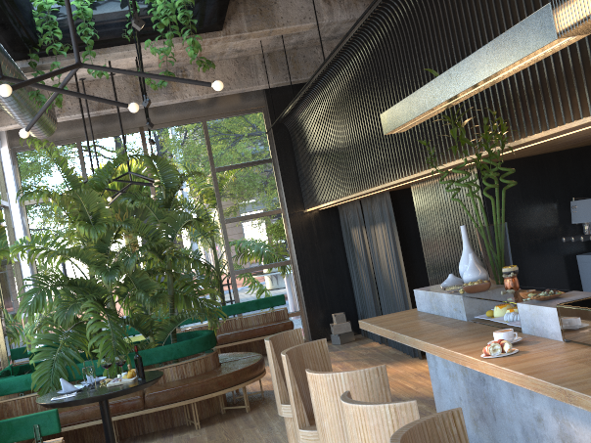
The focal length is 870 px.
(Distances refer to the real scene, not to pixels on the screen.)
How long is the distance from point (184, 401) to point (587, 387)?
6.15 m

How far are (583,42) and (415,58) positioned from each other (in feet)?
8.76

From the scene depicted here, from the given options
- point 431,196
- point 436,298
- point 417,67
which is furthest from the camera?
point 431,196

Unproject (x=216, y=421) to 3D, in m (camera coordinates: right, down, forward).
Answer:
(-0.80, 2.04, 8.89)

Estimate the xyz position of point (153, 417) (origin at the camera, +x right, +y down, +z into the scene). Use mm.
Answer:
(-1465, 2016, 8997)

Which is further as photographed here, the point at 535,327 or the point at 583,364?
the point at 535,327

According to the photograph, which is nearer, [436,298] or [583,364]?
[583,364]

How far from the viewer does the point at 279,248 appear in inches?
538

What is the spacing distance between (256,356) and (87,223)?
93.1 inches

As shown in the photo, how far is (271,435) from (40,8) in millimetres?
4565

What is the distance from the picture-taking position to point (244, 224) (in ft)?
44.6

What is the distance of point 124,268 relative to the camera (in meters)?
9.12

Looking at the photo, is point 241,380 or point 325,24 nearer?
point 241,380

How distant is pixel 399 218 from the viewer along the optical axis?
10541 millimetres

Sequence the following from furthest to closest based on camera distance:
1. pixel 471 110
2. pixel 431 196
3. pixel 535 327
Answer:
1. pixel 431 196
2. pixel 471 110
3. pixel 535 327

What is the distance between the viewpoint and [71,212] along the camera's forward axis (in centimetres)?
968

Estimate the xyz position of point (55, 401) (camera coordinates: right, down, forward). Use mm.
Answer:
(-1976, 1482, 7190)

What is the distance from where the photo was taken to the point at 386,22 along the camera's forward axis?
7442 millimetres

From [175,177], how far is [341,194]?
6.89 feet

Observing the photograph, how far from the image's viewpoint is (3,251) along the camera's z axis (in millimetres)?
9550

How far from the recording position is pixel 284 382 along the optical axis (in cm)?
546

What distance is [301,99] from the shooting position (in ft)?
37.7

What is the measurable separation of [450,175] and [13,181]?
7.29m
